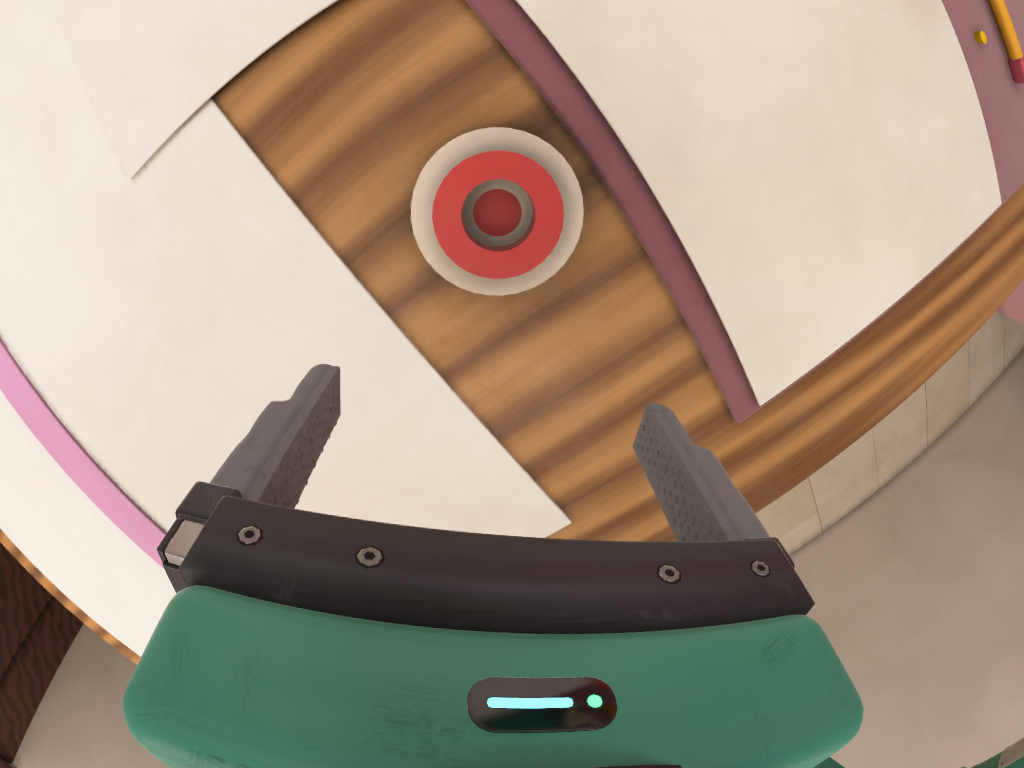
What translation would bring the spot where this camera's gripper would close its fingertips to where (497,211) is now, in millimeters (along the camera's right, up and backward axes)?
(-1, 98, -62)

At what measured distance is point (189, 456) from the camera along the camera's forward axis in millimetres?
312

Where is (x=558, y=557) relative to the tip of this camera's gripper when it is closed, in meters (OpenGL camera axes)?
(0.014, -0.020, 0.091)

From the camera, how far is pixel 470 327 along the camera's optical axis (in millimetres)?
283

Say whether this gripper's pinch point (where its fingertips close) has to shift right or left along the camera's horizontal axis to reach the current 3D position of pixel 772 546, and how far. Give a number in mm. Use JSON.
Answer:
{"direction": "right", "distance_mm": 61}

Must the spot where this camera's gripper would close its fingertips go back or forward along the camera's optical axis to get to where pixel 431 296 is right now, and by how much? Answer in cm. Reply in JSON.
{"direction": "forward", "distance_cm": 10.9}

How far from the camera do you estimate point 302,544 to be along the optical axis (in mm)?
66

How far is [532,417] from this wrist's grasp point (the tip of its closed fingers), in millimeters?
152

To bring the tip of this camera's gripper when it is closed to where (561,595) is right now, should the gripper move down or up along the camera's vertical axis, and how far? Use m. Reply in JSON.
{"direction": "down", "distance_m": 0.024}

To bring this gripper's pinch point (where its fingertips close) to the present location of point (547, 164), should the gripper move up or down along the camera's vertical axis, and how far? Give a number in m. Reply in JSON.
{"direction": "up", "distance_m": 0.121}

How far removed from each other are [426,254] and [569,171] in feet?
0.283

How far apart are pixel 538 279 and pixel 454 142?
0.280ft

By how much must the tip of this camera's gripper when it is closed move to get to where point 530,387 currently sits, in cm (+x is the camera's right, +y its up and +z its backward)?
(1.9, 0.7, -13.9)

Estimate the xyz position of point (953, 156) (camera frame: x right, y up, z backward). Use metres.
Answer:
(0.355, 0.183, -0.217)

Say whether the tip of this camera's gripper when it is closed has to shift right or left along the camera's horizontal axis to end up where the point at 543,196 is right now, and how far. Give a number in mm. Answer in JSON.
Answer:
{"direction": "right", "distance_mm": 22}

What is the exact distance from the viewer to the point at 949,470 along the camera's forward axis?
121.9cm

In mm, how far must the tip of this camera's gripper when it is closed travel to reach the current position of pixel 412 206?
125

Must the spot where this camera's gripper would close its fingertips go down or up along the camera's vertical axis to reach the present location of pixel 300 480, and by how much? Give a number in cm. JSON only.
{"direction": "down", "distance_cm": 1.8}

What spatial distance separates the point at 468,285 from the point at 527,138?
84 mm

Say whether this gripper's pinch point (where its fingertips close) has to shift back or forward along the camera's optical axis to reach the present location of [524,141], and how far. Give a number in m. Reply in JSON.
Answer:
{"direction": "forward", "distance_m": 0.047}
